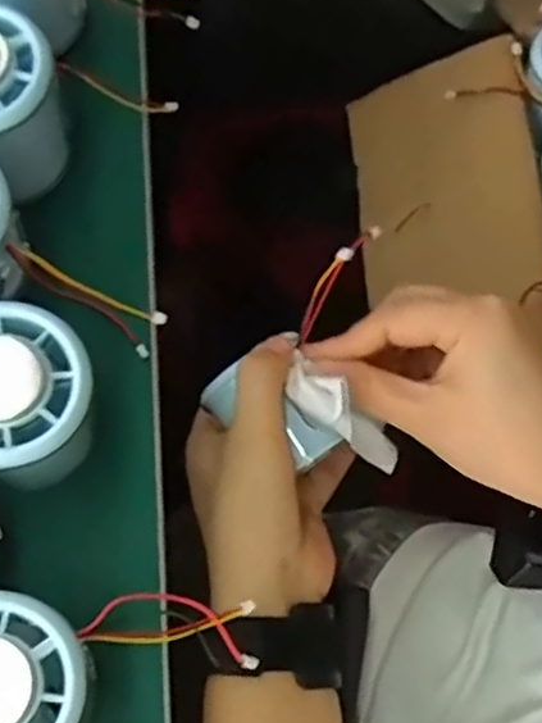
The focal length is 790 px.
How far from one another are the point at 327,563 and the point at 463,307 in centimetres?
12.6

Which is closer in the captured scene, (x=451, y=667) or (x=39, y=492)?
(x=39, y=492)

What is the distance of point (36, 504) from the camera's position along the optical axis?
307mm

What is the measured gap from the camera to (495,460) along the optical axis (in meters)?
0.334

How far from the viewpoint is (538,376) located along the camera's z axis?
0.333 meters

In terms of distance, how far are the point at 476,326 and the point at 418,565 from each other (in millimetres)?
152

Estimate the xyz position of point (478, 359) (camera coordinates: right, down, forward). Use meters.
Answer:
(0.085, 0.000, 0.331)

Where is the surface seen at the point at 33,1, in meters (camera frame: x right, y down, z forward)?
(-0.100, -0.150, 0.348)

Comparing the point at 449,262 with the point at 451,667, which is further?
the point at 449,262

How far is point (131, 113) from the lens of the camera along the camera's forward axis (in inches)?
14.48

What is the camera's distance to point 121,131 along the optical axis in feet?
1.211

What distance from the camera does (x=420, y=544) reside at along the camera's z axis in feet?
1.407

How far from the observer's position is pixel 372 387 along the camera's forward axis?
1.137 ft

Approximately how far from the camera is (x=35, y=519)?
0.304 metres

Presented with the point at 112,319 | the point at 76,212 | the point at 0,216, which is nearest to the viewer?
the point at 0,216

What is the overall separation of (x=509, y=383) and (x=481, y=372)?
12mm

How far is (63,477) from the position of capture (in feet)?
1.032

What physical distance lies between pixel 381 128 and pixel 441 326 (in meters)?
0.213

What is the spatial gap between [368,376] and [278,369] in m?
0.039

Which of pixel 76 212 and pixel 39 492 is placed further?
pixel 76 212

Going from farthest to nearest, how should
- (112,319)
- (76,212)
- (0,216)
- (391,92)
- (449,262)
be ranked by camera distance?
(391,92), (449,262), (76,212), (112,319), (0,216)

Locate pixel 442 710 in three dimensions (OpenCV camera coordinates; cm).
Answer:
(8.5, 17.2, 37.7)

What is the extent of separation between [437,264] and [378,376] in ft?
0.442
